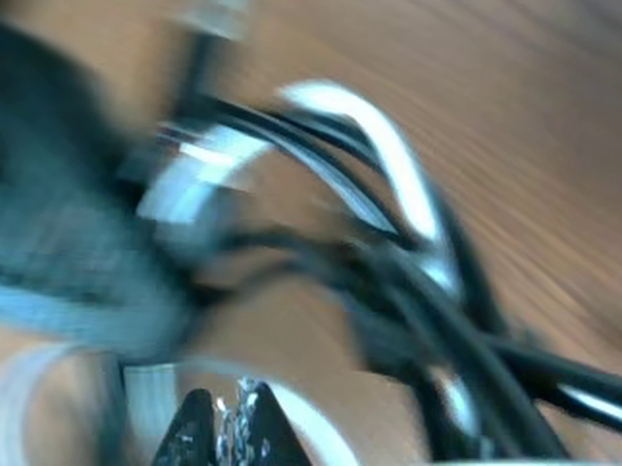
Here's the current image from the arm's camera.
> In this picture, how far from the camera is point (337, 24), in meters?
0.477 m
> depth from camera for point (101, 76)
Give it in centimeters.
66.9 cm
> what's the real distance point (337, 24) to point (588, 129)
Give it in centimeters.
21.2 cm
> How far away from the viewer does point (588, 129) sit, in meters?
0.336 m
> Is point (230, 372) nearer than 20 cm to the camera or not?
Nope
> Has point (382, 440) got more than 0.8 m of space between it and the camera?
Nope
